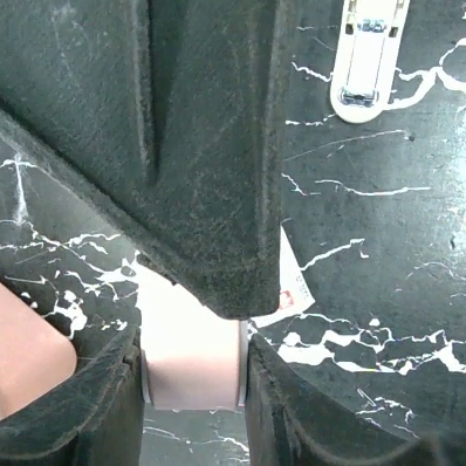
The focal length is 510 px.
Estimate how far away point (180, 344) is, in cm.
13.2
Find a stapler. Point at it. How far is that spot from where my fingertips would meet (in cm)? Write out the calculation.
Where the fingertips would meet: pixel (194, 338), depth ≈ 14.9 cm
Stapler: pixel (368, 50), depth ≈ 23.2 cm
Forward = object depth − fingertip depth = 23.2 − 14.9 = 8.3 cm
Right of the fingertips ≈ 7.9 cm
Down from the fingertips ≈ -12.2 cm
Distance = √(forward² + right² + down²) = √(8.3² + 7.9² + (-12.2)²) = 16.7 cm
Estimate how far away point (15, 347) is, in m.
0.253
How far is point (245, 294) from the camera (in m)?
0.101
